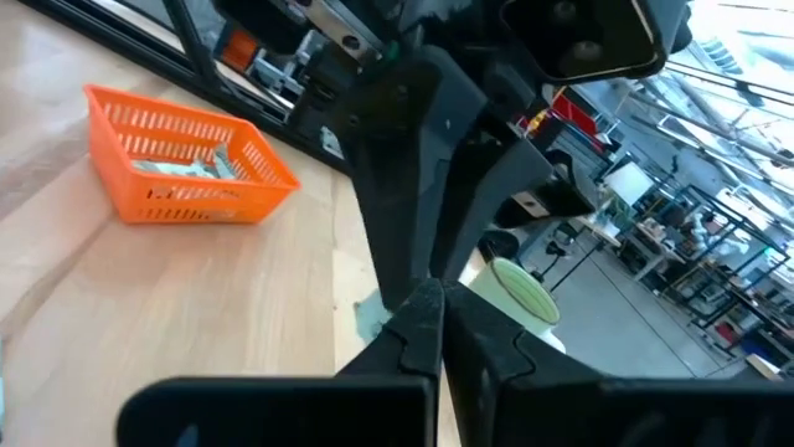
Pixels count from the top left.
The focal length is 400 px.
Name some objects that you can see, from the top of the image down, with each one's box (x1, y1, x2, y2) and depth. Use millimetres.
orange plastic basket: [84, 86, 300, 224], 339 mm
white monitor: [604, 161, 654, 206], 2553 mm
light green cup: [469, 258, 566, 353], 370 mm

